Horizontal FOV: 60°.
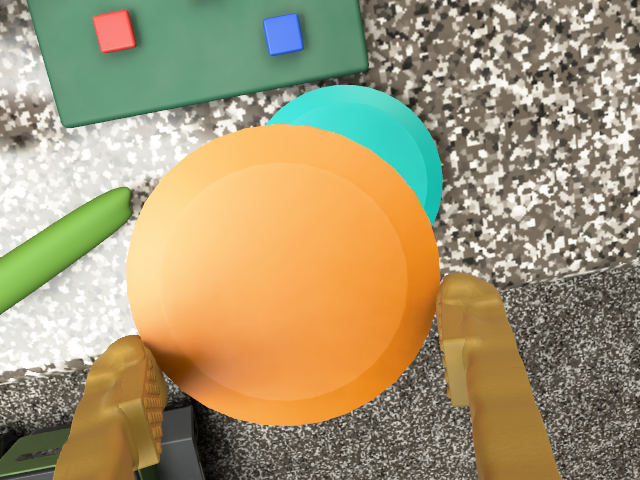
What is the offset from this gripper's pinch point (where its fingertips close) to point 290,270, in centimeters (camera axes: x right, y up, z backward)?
(-0.2, 2.3, 1.5)

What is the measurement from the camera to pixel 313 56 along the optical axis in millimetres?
348

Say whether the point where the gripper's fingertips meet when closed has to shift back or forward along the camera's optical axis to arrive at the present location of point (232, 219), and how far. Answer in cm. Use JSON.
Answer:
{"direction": "back", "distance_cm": 1.8}

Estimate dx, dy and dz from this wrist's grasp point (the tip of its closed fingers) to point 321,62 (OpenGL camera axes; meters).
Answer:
(0.007, 0.143, -0.178)

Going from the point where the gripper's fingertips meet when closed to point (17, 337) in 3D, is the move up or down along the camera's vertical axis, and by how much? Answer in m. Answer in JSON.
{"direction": "down", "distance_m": 0.037}

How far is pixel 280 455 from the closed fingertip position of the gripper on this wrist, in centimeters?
124.2

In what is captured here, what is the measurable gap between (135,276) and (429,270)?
83 mm

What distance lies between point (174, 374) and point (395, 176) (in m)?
0.086

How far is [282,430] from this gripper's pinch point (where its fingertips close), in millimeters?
1206

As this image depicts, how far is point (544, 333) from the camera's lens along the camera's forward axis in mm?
1268

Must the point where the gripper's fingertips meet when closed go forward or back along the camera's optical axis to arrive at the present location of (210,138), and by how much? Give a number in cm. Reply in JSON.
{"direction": "forward", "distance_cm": 19.6}

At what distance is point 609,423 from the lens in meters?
1.323

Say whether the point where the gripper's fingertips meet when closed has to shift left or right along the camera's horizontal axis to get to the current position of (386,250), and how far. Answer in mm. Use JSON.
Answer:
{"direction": "right", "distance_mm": 25}

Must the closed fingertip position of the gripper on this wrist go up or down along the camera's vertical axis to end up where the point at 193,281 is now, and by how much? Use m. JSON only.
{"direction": "up", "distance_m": 0.020}

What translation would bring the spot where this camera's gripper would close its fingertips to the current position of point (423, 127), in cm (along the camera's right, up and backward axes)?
(7.3, 10.4, -18.9)

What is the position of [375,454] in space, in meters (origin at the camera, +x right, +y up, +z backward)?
(0.132, -0.510, -1.321)

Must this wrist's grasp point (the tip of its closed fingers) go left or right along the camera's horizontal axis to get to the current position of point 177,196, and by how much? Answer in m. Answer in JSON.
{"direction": "left", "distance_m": 0.032}

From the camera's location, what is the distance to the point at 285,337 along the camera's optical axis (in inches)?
6.29

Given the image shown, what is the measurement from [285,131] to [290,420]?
86mm

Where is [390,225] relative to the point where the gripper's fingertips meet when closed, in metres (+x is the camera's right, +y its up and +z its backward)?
(0.026, 0.035, 0.017)
